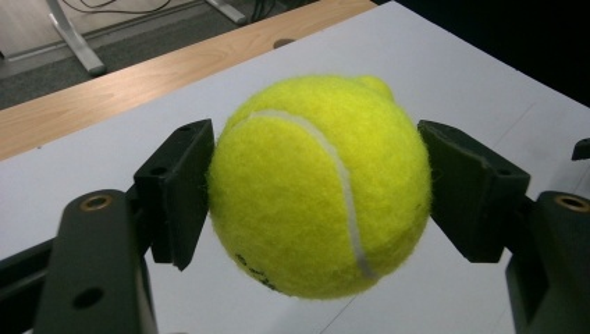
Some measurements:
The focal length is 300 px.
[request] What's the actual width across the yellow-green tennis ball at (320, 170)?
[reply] approx. 6.6 centimetres
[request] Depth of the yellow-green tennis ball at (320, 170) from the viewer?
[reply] approx. 7.5 centimetres
